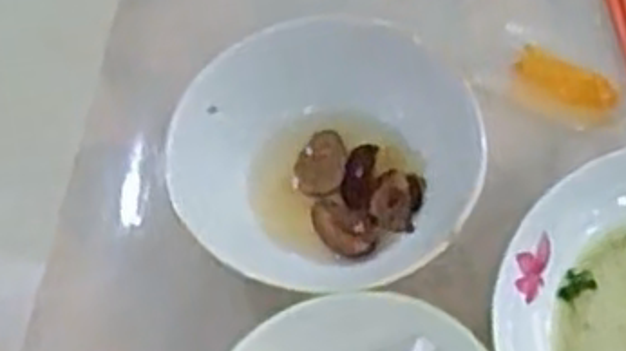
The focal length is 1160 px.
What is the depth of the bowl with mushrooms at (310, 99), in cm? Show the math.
Edge pixels: (163, 158), (487, 158)
Real size ≈ 14.8 cm
Size in the image = 487 − 163 = 324 px
Depth = focal length × real size ÷ size in the image = 1160 × 14.8 ÷ 324 = 53.0 cm
